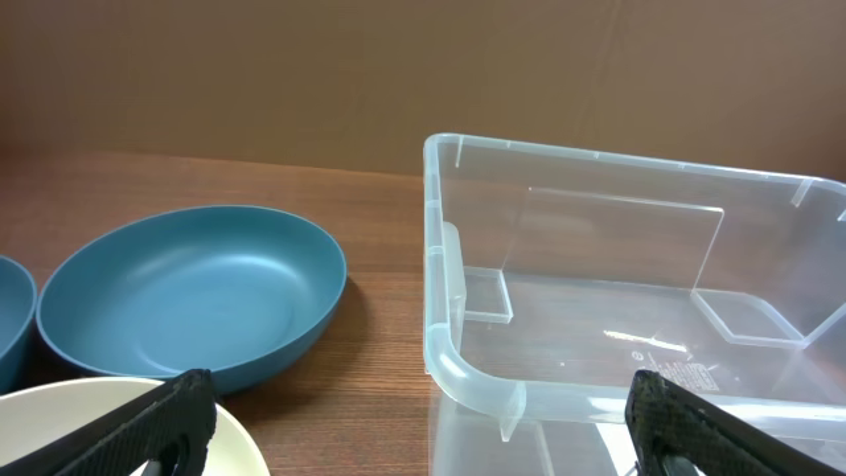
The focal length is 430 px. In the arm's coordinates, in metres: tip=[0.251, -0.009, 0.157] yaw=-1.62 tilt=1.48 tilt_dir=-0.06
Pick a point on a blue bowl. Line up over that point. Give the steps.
Blue bowl: at (204, 288)
Spot straight below the gripper: below the picture
Offset right in the picture ~ -0.167 m
Offset up in the picture ~ 0.223 m
Picture right, in the arm's axes = (cos(yaw), sin(yaw)) = (cos(-1.62), sin(-1.62)) = (-0.049, -0.999)
Picture up, in the arm's axes = (-sin(yaw), cos(yaw)) = (0.999, -0.049)
Move = offset right * picture right + offset up * picture up = -0.167 * (-0.049, -0.999) + 0.223 * (0.999, -0.049) = (0.231, 0.156) m
Goal = tip + move = (0.251, -0.009) + (0.231, 0.156) = (0.482, 0.147) m
Distance to move = sqrt(0.231**2 + 0.156**2) = 0.279 m
Already lined up (within 0.02 m)? 0.279 >= 0.02, so no
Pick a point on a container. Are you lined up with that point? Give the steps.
Container: at (621, 263)
Spot straight below the gripper: below the picture
Offset right in the picture ~ 0.216 m
Offset up in the picture ~ 0.290 m
Picture right, in the arm's axes = (cos(yaw), sin(yaw)) = (cos(-1.62), sin(-1.62)) = (-0.049, -0.999)
Picture up, in the arm's axes = (-sin(yaw), cos(yaw)) = (0.999, -0.049)
Move = offset right * picture right + offset up * picture up = 0.216 * (-0.049, -0.999) + 0.290 * (0.999, -0.049) = (0.279, -0.230) m
Goal = tip + move = (0.251, -0.009) + (0.279, -0.230) = (0.530, -0.239) m
Distance to move = sqrt(0.279**2 + (-0.230)**2) = 0.362 m
Lined up (within 0.02 m)? 0.362 >= 0.02, so no
